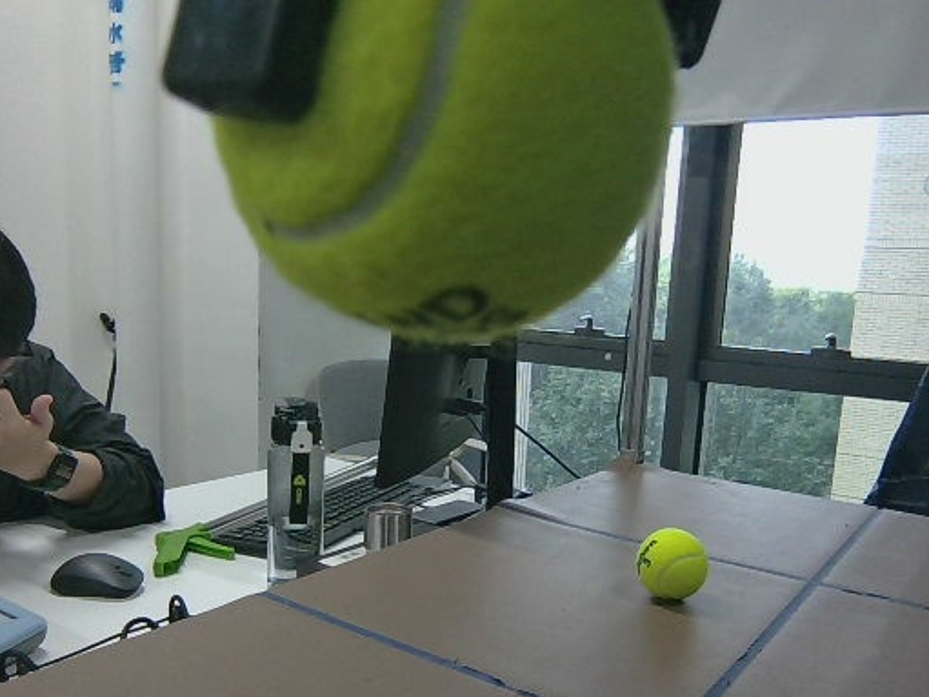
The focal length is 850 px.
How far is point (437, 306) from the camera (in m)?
0.12
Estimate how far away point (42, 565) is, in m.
1.09
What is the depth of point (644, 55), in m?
0.11
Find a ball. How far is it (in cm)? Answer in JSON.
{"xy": [468, 171], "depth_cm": 11.0}
